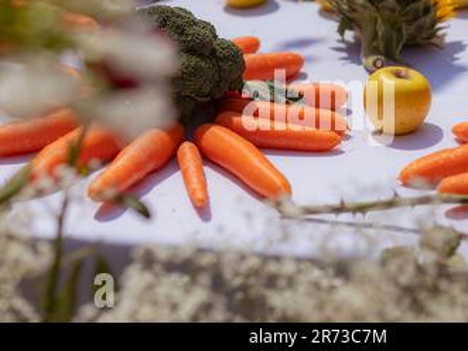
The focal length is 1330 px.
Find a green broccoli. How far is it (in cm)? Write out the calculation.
Pixel: (198, 60)
Opposite edges: (173, 7), (217, 98)
Span in pixels = √((217 - 173)² + (98 - 7)²) = 101 px
True span ≈ 10.8 cm
Distance = focal length × true span / span in pixels = 1330 × 10.8 / 101 = 142.2 cm
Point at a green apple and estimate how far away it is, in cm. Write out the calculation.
Pixel: (398, 99)
Opposite edges: (395, 67), (400, 135)
Span in pixels = √((400 - 395)² + (135 - 67)²) = 68 px
True span ≈ 7.4 cm
Distance = focal length × true span / span in pixels = 1330 × 7.4 / 68 = 144.7 cm
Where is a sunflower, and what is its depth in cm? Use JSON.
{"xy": [389, 3], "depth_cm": 163.4}
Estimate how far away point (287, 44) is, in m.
1.75
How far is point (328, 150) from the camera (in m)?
1.41
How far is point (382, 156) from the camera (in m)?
1.41
